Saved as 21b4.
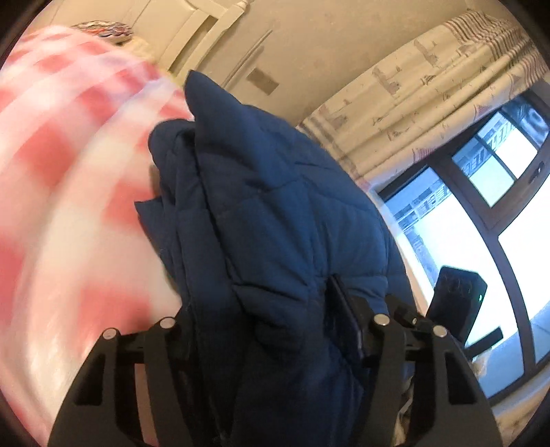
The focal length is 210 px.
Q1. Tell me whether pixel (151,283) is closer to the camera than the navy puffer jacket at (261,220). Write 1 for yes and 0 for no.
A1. 0

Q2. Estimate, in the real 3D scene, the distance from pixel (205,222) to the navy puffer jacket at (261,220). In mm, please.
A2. Approximately 33 mm

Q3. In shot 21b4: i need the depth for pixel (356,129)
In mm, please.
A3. Approximately 866 mm

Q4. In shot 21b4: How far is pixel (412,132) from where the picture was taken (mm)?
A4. Approximately 608 mm

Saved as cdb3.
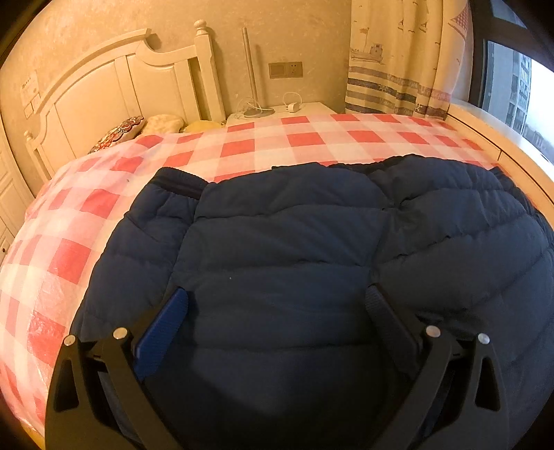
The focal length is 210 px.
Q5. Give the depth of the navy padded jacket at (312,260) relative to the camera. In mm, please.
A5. Approximately 116 mm

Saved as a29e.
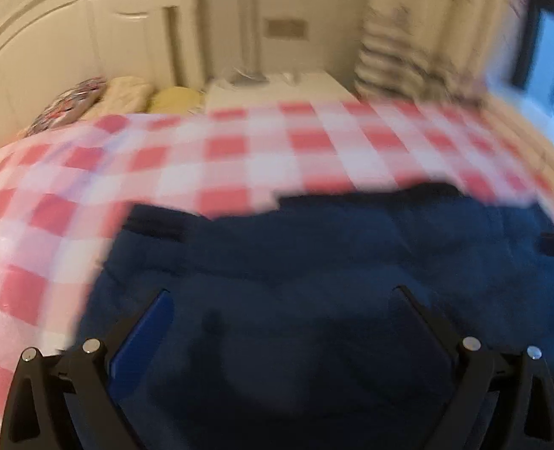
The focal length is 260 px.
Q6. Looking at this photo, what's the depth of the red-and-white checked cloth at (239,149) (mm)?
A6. Approximately 323 mm

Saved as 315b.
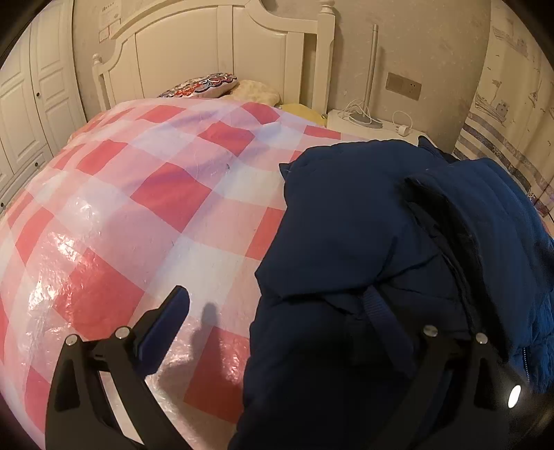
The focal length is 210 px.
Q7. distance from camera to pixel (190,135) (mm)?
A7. Approximately 209 mm

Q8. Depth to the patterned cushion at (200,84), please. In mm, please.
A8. Approximately 576 mm

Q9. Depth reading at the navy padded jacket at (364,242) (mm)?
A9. Approximately 105 mm

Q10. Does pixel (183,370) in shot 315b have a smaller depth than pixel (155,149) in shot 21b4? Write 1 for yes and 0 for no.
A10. 1

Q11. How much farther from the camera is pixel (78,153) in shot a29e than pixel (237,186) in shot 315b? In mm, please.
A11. 87 mm

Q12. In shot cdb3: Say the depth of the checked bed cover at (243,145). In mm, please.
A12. Approximately 336 mm

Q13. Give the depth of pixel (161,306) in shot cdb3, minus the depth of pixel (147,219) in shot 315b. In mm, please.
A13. -61 mm

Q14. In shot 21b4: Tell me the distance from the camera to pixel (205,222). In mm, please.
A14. Approximately 111 mm

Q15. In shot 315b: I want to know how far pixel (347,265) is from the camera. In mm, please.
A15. Approximately 104 mm

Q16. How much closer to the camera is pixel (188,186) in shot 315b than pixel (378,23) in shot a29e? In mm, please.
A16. 445 mm

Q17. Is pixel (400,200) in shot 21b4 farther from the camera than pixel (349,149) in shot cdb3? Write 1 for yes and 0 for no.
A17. 1

